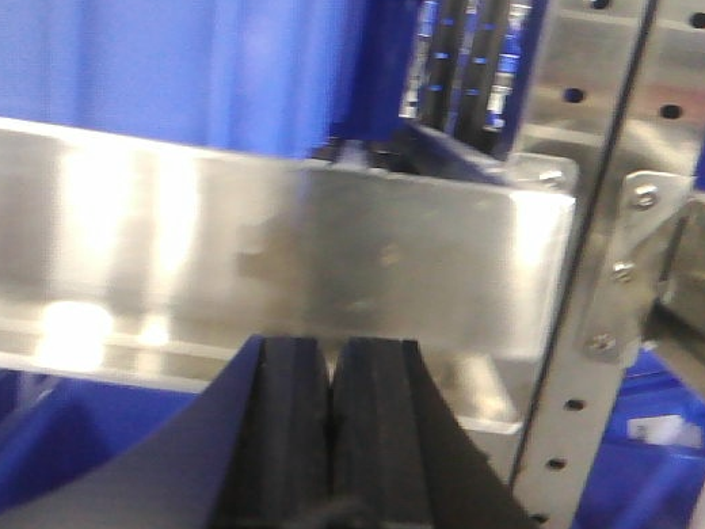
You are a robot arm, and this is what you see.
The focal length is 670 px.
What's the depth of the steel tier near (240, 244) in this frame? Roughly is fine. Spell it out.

twenty-six centimetres

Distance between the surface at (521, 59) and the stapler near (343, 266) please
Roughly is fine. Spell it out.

not in frame

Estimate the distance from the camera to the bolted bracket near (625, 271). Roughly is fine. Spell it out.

forty-one centimetres

